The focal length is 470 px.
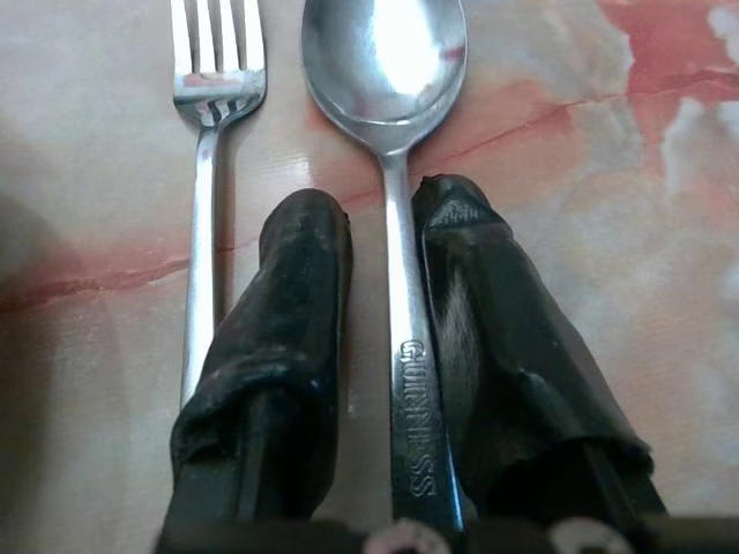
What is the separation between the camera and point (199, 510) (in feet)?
0.29

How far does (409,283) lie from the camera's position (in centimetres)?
9.0

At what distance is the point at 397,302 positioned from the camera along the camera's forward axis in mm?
90

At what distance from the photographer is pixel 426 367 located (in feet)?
0.28

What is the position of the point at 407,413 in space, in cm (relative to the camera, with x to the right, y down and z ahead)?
(0.7, 2.5, 8.3)

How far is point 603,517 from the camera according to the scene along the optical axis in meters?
0.09

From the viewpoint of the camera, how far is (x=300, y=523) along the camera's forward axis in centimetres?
7.1

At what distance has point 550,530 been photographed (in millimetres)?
85

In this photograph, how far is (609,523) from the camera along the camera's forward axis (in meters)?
0.09

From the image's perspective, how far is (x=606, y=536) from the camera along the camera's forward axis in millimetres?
78

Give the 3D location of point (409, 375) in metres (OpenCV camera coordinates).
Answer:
(0.008, 0.019, 0.086)
